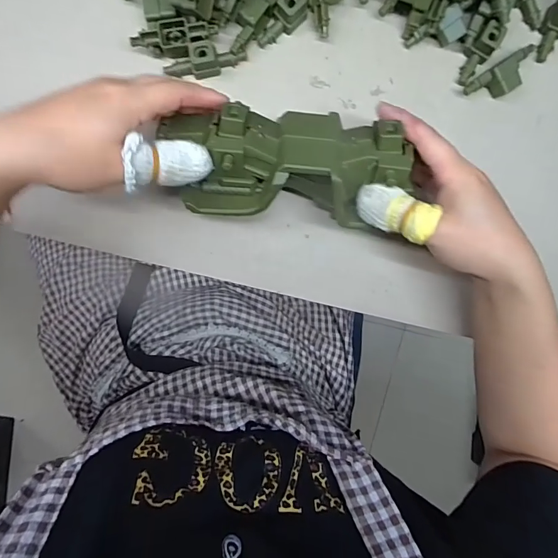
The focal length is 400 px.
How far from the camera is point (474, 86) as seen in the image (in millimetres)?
338

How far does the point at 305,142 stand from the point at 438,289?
18.4cm

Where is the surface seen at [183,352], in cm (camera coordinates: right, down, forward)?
(-10.9, 8.4, 46.0)

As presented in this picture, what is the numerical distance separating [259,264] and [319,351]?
214 millimetres

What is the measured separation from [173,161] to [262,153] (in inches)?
2.40

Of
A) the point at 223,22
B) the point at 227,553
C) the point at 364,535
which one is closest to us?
the point at 227,553

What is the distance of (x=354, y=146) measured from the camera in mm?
287

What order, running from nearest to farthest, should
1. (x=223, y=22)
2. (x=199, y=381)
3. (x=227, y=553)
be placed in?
(x=227, y=553) < (x=223, y=22) < (x=199, y=381)

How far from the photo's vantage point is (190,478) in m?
0.25

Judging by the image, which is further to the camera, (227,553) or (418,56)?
(418,56)

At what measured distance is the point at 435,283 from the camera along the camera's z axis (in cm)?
36.6

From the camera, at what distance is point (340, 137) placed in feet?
0.96

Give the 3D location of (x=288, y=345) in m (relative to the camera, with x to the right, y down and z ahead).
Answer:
(0.012, 0.085, 0.516)

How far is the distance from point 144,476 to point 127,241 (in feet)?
0.62

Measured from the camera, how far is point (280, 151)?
284 millimetres

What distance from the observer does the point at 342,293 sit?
0.36m

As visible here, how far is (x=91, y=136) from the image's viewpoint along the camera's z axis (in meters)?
0.23

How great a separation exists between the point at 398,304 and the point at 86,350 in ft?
1.32

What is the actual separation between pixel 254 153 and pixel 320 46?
5.40 inches

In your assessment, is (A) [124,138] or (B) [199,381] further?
(B) [199,381]

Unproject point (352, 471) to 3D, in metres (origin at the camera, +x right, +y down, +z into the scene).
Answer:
(0.049, 0.129, 0.271)

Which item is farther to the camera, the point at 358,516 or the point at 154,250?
the point at 154,250

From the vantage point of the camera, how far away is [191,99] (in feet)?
0.89
